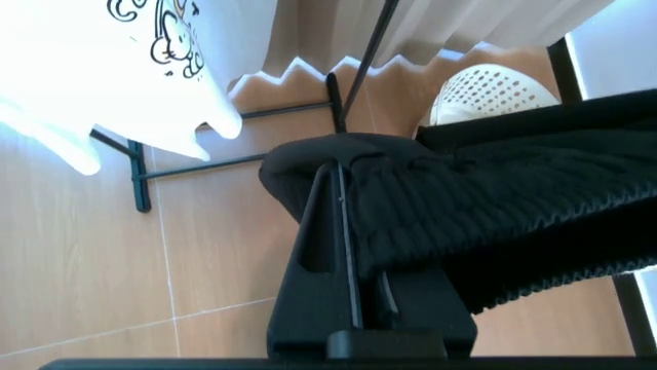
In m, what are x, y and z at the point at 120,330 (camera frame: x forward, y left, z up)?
(1.134, 0.700, -0.489)

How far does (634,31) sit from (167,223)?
1.71 meters

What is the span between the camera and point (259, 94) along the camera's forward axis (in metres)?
1.31

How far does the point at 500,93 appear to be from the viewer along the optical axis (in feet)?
3.88

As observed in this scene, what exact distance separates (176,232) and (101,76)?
33.45 inches

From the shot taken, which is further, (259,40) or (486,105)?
(486,105)

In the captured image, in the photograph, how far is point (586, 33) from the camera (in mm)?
1279

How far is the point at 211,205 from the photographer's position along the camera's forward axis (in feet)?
4.01

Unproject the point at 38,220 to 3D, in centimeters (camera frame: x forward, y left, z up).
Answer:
(115.9, 100.2, -11.8)

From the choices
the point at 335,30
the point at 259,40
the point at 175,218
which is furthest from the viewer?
the point at 175,218

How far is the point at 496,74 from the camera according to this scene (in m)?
1.12

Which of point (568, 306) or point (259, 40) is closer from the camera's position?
point (259, 40)

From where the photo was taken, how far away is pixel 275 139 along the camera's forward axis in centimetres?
128.1

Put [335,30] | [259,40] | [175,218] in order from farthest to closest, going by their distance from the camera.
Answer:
[175,218] → [335,30] → [259,40]

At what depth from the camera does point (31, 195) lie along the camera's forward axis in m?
1.17

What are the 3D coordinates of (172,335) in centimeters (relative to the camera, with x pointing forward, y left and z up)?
(114.9, 52.8, -51.2)

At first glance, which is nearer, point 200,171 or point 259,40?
point 259,40

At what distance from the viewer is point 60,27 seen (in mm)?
363

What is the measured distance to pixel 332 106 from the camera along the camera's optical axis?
1.31 meters

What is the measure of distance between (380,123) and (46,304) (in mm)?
1338

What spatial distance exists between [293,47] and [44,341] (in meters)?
1.30

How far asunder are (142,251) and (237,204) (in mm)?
367

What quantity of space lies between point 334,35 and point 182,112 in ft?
1.98
